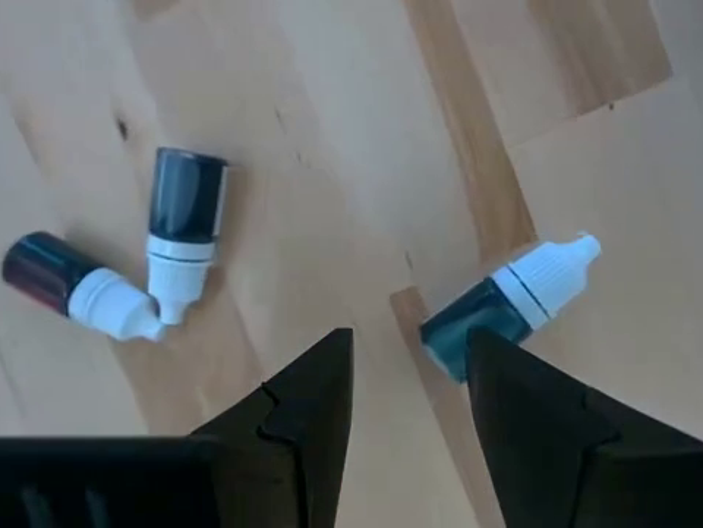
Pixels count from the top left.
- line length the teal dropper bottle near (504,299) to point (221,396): 91 millimetres.
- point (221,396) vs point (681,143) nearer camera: Point (681,143).
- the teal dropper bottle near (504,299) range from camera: 113 millimetres.
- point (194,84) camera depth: 139 millimetres.
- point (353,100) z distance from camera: 130 millimetres.
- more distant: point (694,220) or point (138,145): Point (138,145).
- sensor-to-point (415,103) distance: 127 millimetres.
